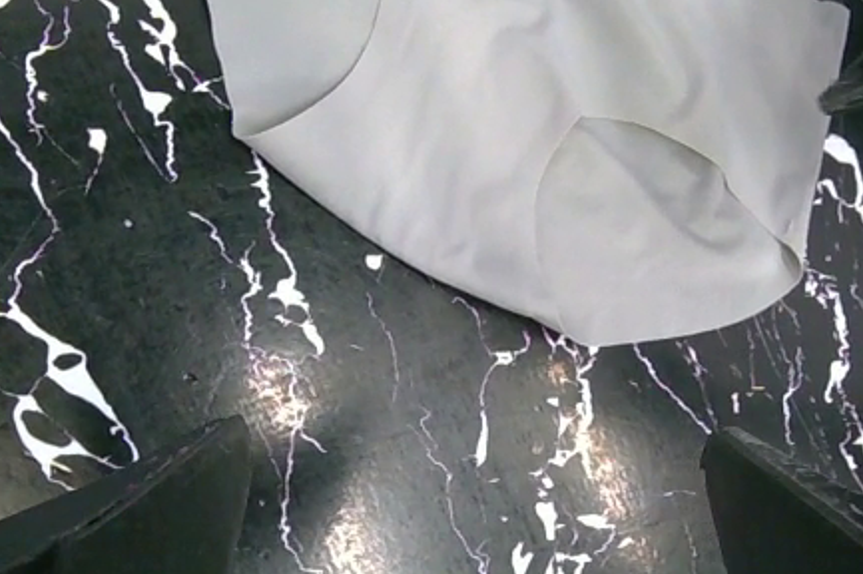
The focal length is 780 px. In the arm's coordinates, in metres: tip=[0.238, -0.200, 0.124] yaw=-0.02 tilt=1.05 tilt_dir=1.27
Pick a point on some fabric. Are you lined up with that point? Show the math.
Fabric: pixel (513, 60)
Spot straight below the gripper: (330, 432)
Gap right in the picture ≈ 0.063 m
Gap up in the picture ≈ 0.139 m
Picture right, in the arm's axes = (cos(yaw), sin(yaw)) = (cos(-0.02), sin(-0.02)) = (1.000, -0.020)
Picture up, in the arm's axes = (-sin(yaw), cos(yaw)) = (0.020, 1.000)
Move = gap right · picture right + gap up · picture up = 0.063 · (1.000, -0.020) + 0.139 · (0.020, 1.000) = (0.066, 0.138) m
New position = tip + move = (0.238, -0.200) + (0.066, 0.138) = (0.304, -0.062) m
Length of the move = √(0.066² + 0.138²) = 0.153 m
Lined up (within 0.02 m)? 0.153 ≥ 0.02, so no
